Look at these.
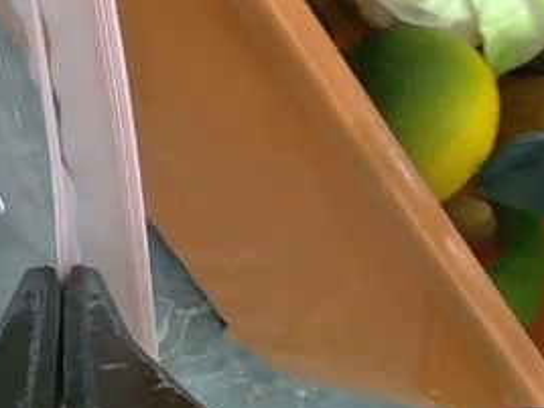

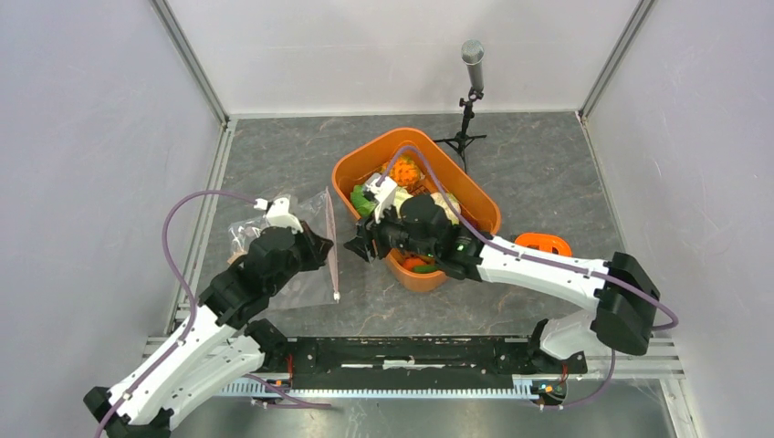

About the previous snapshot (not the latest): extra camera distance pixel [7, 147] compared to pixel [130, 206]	19.2 cm
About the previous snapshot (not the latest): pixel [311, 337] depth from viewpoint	31.3 cm
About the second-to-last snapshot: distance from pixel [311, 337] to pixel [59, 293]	19.0 cm
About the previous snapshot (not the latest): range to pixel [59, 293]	13.1 cm
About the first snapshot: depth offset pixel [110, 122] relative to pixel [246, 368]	-25.7 cm
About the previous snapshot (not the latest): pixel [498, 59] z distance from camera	39.2 cm
